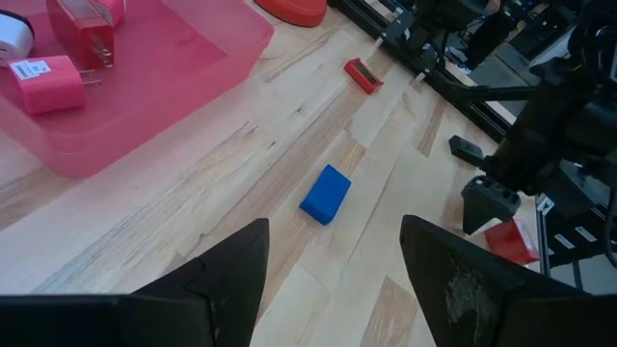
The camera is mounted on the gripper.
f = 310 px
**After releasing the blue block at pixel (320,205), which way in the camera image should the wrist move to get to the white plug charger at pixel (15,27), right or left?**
left

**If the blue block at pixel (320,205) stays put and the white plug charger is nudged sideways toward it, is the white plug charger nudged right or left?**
right

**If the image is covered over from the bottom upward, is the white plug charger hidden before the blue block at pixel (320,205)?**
no

